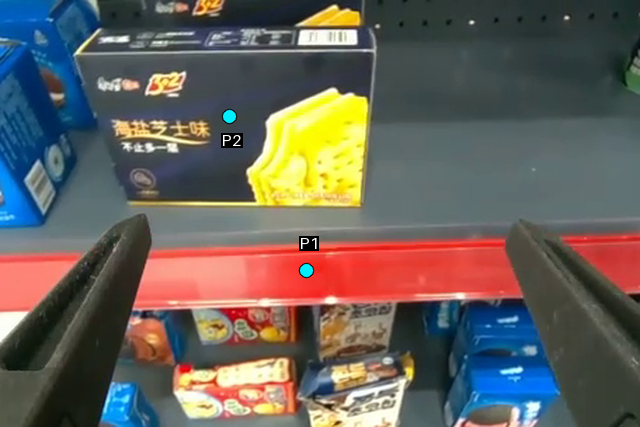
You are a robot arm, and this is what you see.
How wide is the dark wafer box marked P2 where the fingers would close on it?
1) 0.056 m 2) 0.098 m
2) 0.098 m
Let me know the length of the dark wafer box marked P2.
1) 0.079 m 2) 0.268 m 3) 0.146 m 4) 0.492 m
3) 0.146 m
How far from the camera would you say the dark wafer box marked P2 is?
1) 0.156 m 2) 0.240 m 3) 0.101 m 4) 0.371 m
2) 0.240 m
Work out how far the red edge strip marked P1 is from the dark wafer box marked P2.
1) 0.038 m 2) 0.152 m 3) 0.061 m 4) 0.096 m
4) 0.096 m
